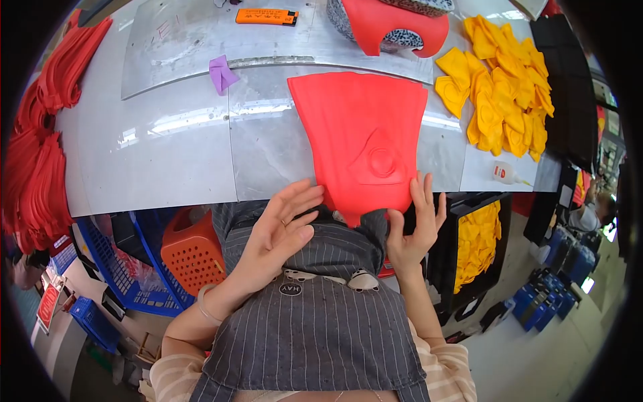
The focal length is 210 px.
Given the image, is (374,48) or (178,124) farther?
(178,124)

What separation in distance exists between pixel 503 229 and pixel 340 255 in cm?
82.9

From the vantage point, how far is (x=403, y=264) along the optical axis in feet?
0.95

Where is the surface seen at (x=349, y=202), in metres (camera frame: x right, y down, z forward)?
(0.038, -0.009, 0.255)

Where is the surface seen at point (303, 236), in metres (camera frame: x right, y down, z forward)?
(-0.016, 0.028, 0.213)

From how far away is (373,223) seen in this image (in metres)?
0.39

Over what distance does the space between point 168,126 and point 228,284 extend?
246 millimetres

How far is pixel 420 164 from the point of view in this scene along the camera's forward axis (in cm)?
30.4

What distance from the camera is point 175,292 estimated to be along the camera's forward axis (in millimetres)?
803

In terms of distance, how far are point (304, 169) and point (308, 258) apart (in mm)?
137

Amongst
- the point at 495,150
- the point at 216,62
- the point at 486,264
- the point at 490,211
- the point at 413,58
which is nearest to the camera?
the point at 216,62

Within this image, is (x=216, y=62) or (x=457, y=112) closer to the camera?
(x=216, y=62)

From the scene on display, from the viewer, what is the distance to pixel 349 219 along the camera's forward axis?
0.29 metres

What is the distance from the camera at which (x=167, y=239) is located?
0.65m

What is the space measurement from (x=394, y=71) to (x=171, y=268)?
3.057 feet

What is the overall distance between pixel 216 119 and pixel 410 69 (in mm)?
289

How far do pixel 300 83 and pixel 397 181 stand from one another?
0.18 metres

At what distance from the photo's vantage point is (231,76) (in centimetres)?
21.2

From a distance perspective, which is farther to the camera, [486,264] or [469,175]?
[486,264]

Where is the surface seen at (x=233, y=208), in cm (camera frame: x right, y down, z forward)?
(-15.5, -0.2, 35.4)

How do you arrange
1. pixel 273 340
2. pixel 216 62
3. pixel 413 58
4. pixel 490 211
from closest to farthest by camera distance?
pixel 273 340
pixel 216 62
pixel 413 58
pixel 490 211

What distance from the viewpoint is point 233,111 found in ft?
0.79

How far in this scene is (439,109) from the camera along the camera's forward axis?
26.8cm
